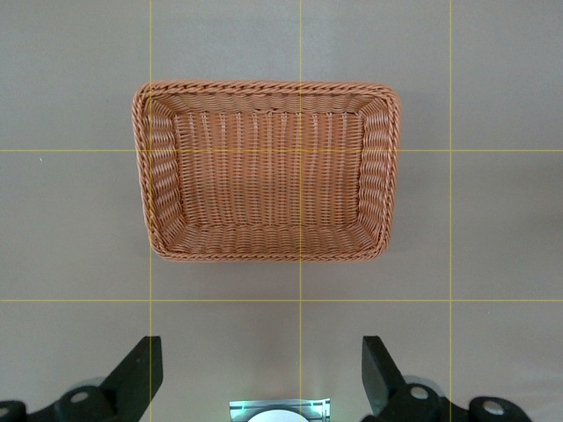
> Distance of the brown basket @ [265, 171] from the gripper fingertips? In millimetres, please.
370 millimeters.
